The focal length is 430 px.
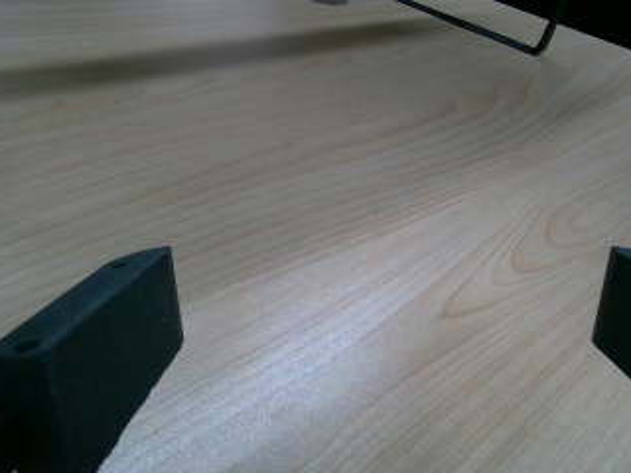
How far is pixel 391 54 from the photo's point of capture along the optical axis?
502 millimetres

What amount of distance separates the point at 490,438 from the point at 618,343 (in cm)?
9.4

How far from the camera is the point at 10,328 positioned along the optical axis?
18.4cm

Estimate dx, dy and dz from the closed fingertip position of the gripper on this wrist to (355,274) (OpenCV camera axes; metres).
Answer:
(0.004, 0.014, 0.114)

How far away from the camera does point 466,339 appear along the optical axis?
0.652 feet

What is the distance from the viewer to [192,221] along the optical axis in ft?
0.809

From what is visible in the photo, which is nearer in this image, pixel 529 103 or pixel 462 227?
pixel 462 227

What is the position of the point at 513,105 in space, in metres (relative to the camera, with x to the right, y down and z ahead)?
(0.202, -0.134, 0.421)

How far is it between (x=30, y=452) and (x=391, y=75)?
451 millimetres

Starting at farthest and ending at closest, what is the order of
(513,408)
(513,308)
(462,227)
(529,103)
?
(529,103) → (462,227) → (513,308) → (513,408)

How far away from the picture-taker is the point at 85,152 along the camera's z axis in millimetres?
288

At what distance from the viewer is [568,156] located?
350 mm

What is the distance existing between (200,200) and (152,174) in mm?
41

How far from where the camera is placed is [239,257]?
22.8cm

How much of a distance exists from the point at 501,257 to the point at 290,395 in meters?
0.150

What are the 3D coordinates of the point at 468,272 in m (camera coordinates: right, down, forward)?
(0.086, 0.020, 0.234)

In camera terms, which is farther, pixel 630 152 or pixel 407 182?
pixel 630 152

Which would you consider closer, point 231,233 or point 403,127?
point 231,233

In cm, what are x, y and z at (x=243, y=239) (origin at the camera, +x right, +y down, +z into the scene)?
(-3.9, 0.2, 23.9)

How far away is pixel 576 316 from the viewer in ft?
0.708

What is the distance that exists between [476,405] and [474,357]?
0.93 inches

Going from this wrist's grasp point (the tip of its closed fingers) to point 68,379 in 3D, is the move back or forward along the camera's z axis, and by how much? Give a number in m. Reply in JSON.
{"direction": "back", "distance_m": 0.052}

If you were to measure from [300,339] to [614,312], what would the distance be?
12.9 centimetres

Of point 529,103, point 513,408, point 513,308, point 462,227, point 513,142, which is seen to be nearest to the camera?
point 513,408

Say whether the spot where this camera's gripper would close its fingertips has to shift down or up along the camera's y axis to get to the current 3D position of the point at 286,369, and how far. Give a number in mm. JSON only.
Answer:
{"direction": "down", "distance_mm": 49}

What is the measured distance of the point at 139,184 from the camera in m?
0.268

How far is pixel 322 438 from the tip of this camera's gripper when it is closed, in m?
0.085
